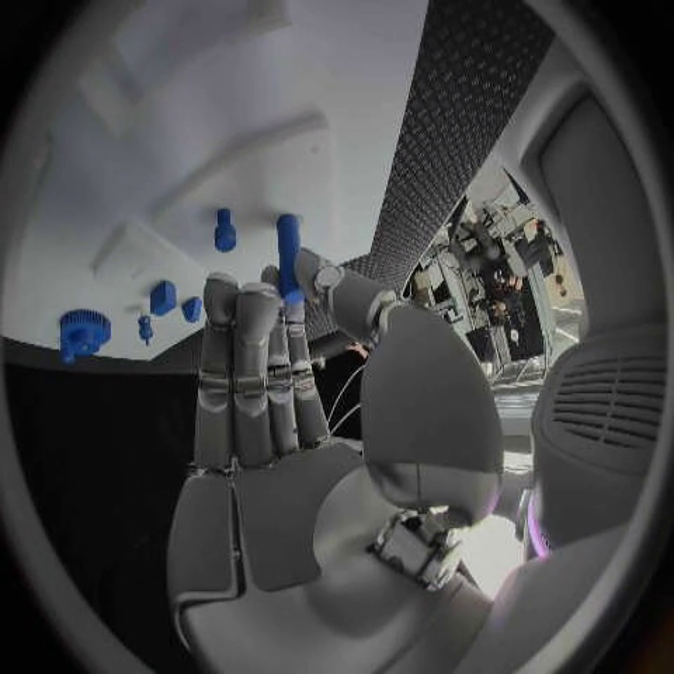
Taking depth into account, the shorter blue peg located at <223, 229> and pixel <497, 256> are 254 cm apart.
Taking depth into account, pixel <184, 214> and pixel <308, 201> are 8 cm apart.
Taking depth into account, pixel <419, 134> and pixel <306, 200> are 9 cm apart.
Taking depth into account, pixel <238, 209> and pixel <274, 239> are 4 cm apart.
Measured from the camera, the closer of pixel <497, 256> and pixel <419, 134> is pixel <419, 134>.
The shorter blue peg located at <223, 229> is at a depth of 9 cm.
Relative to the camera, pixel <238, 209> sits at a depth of 10 cm.
